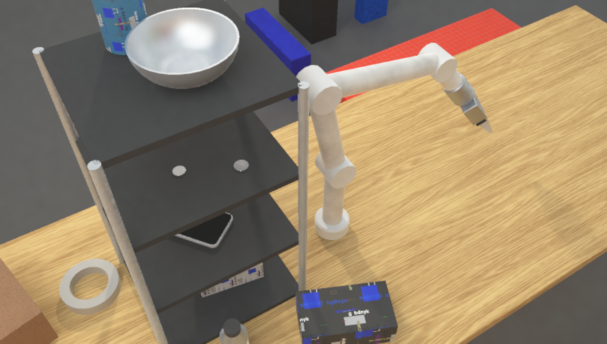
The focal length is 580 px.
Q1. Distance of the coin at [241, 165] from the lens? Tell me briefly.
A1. That's 91.3 cm.

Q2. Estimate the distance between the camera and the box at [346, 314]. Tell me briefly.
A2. 107.5 cm.

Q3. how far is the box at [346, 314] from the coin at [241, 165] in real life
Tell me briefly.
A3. Roughly 36.5 cm.

